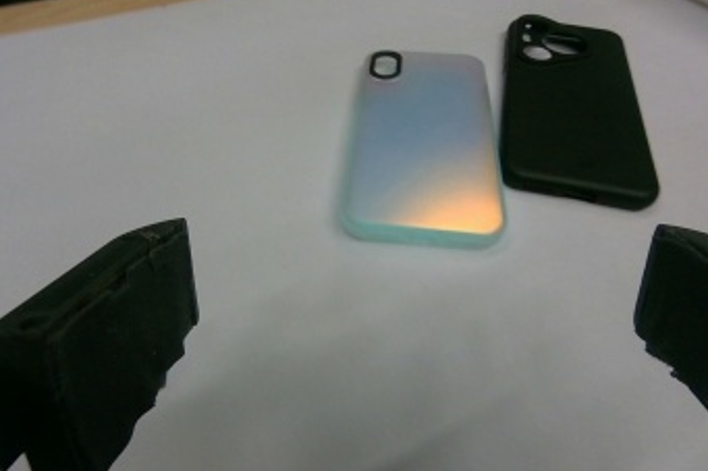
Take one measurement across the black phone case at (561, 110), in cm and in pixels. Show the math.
True size ≈ 7.7 cm
Edges: (504, 107), (640, 115)
Size in the image = √((640 − 504)² + (115 − 107)²) = 136 px
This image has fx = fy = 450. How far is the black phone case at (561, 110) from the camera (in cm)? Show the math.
Depth = focal length × true size / size in the image = 450 × 7.7 / 136 = 25.5 cm
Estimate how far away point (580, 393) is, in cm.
16.2
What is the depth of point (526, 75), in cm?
26.9
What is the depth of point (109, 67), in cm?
28.2
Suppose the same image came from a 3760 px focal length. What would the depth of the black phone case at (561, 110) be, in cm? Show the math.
Depth = focal length × true size / size in the image = 3760 × 7.7 / 136 = 212.9 cm
